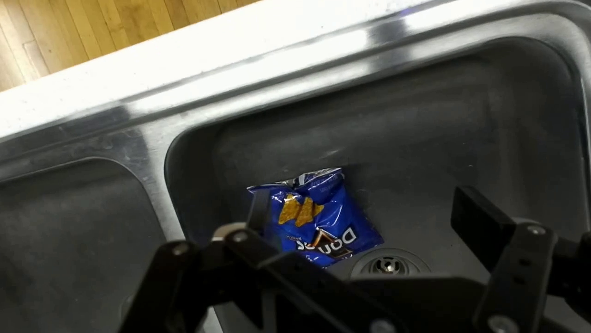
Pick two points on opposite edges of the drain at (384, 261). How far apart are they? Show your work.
Actual span: about 8.7 cm
Opposite edges: (355, 263), (422, 260)
Span in pixels = sqrt((422 - 355)^2 + (263 - 260)^2) = 67 px
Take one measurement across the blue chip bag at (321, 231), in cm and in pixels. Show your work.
Actual span: about 11.7 cm
Opposite edges: (301, 174), (332, 263)
Span in pixels = sqrt((332 - 301)^2 + (263 - 174)^2) = 94 px
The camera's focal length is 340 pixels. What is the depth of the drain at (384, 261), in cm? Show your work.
Distance from the camera = focal length * actual span / span in pixels = 340 * 8.7 / 67 = 44.1 cm
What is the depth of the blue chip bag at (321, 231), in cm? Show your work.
Distance from the camera = focal length * actual span / span in pixels = 340 * 11.7 / 94 = 42.3 cm
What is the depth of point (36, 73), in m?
1.263
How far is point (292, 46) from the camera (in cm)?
27.1
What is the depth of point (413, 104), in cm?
38.8
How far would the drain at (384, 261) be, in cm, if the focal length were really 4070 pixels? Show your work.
Distance from the camera = focal length * actual span / span in pixels = 4070 * 8.7 / 67 = 528.5 cm
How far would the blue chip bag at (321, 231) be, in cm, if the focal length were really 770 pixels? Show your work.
Distance from the camera = focal length * actual span / span in pixels = 770 * 11.7 / 94 = 95.8 cm
